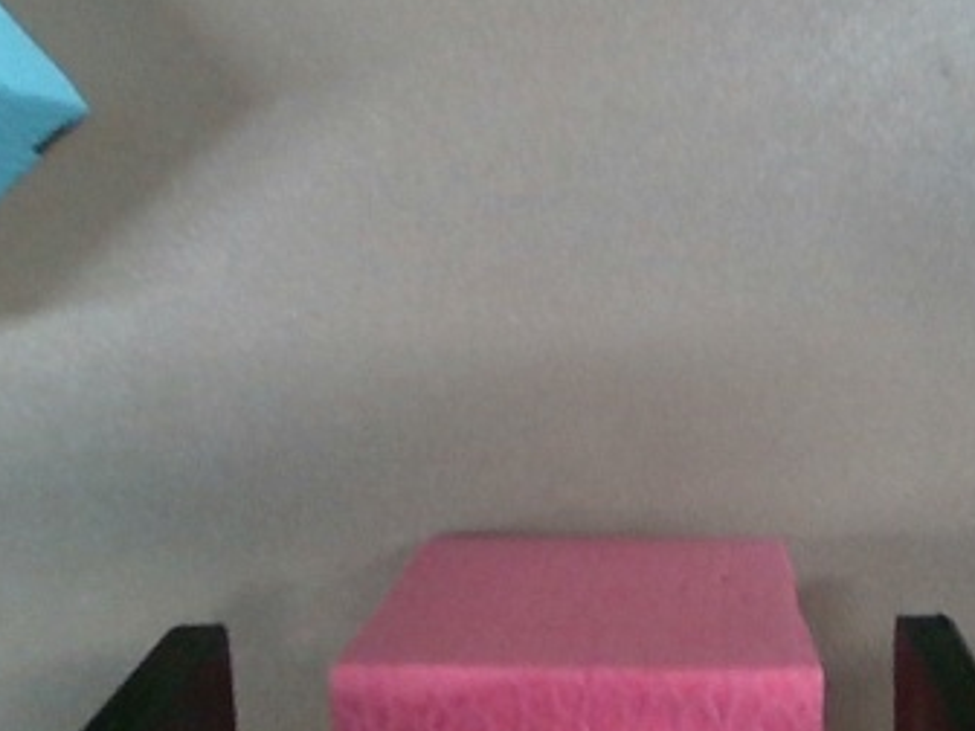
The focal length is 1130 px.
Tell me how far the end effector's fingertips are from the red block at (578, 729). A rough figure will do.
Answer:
4 cm
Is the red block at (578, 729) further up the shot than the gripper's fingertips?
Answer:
no
